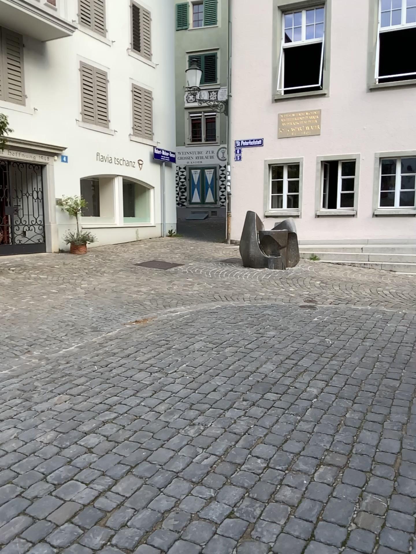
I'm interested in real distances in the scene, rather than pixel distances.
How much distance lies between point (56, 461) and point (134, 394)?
958 mm

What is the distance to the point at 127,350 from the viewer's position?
14.6 ft

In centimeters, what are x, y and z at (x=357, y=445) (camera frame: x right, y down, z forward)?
(87, 100, 270)

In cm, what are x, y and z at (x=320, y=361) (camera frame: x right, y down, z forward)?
(101, 78, 417)

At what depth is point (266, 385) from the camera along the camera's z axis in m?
3.61

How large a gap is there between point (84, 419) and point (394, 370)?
257cm

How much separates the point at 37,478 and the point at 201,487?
2.81 ft

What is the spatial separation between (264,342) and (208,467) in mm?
2389

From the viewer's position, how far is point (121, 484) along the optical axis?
2.31 metres

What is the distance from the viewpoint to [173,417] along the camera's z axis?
306 centimetres

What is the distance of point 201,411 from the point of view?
3.15m

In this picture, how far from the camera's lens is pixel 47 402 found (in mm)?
3291

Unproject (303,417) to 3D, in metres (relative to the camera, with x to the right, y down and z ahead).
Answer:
(0.63, 0.94, 3.05)

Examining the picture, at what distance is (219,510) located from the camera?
2.12m

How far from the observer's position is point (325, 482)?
7.70ft

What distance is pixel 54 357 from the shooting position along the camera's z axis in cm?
427
